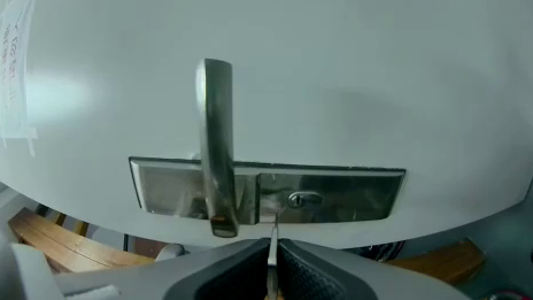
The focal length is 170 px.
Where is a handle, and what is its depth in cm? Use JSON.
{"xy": [216, 140], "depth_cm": 10.2}
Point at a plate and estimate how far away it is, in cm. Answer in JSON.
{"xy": [358, 193], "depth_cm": 19.7}
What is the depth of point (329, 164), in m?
0.19
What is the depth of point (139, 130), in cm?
15.5
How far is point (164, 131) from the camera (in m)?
0.16
